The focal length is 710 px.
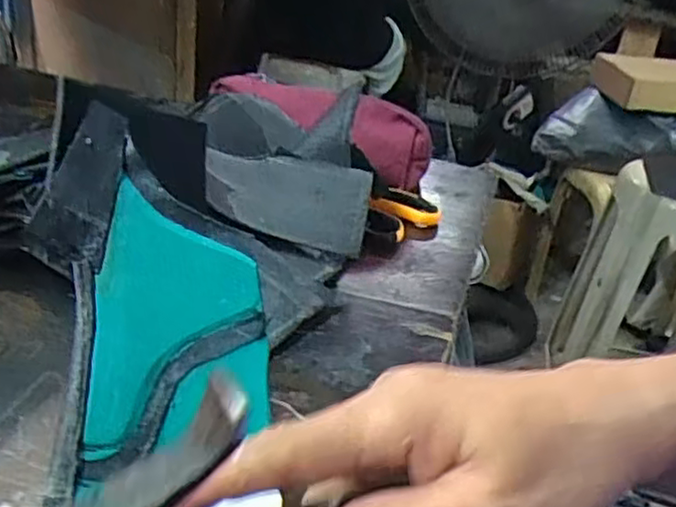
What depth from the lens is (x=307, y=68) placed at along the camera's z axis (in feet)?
5.900

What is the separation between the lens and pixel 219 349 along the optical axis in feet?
0.977

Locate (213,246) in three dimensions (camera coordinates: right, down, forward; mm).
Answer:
(-54, -3, 307)

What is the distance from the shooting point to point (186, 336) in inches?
11.75

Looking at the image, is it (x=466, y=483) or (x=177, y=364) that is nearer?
(x=466, y=483)

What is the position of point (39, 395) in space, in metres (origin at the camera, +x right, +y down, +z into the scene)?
(-0.160, 0.076, 0.377)

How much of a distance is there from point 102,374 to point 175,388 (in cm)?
3.0

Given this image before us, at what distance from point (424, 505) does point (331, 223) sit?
33.5cm

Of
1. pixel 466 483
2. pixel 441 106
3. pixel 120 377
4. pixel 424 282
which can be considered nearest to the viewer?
pixel 466 483

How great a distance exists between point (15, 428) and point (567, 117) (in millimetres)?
1464

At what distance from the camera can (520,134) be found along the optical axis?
1627 millimetres

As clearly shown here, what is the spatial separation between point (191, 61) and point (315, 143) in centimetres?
121.5

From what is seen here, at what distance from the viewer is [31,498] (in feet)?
0.989

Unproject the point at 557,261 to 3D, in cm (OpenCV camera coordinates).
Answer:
(59.1, 2.1, 190.0)

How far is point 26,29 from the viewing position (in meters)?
2.267

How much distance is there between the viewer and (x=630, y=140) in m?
1.542

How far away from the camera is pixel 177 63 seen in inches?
64.66

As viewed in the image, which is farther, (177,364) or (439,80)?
(439,80)

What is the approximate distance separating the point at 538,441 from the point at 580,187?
1.430 meters

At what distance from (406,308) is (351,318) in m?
0.041

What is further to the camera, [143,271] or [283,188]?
[283,188]

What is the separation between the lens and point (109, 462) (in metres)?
0.284

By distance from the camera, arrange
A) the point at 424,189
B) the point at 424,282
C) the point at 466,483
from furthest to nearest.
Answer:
the point at 424,189, the point at 424,282, the point at 466,483
